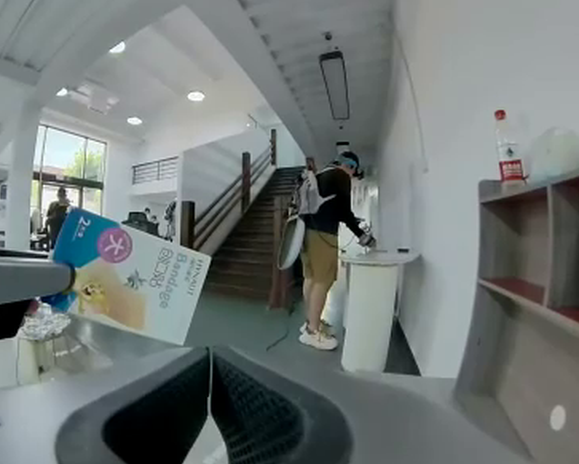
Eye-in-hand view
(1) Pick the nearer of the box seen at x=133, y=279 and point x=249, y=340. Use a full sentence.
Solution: Looking at the box seen at x=133, y=279 and point x=249, y=340, the camera sits closer to the box seen at x=133, y=279.
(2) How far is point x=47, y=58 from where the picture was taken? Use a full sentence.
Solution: From where the picture was taken, point x=47, y=58 is about 1.24 metres away.
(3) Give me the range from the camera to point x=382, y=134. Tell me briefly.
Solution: The camera is separated from point x=382, y=134 by 3.51 metres.
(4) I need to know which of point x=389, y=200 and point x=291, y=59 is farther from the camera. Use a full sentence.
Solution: Of point x=389, y=200 and point x=291, y=59, the more distant from the viewpoint is point x=389, y=200.
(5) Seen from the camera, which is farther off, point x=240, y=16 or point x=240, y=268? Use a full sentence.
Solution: Ranking point x=240, y=16 and point x=240, y=268 by depth, the farther comes out as point x=240, y=268.
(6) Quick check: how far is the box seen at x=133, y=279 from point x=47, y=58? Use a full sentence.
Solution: As the crow flies, the box seen at x=133, y=279 to point x=47, y=58 is 2.95 metres.
